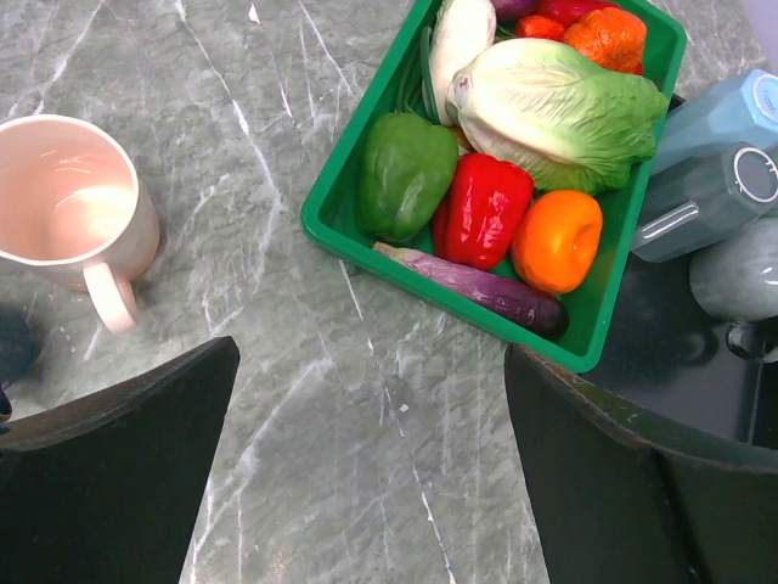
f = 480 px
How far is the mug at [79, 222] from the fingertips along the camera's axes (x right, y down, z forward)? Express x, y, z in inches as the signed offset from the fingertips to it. (-8.4, -2.7, 7.3)
